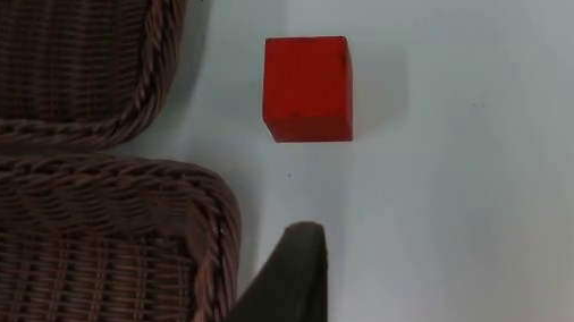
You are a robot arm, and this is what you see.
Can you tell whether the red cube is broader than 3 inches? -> nope
